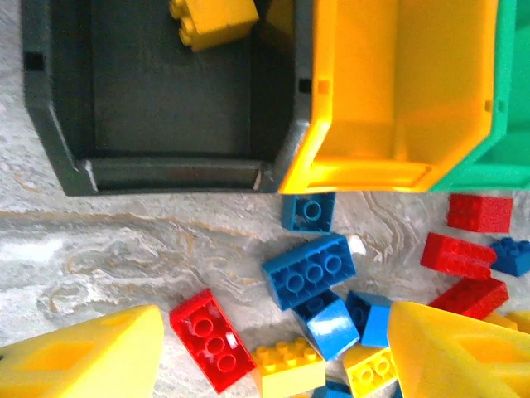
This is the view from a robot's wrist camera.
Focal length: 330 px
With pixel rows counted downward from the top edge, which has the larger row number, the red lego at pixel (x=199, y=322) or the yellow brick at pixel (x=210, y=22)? The red lego.
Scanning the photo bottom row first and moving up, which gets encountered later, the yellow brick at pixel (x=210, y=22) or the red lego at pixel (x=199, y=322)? The yellow brick.
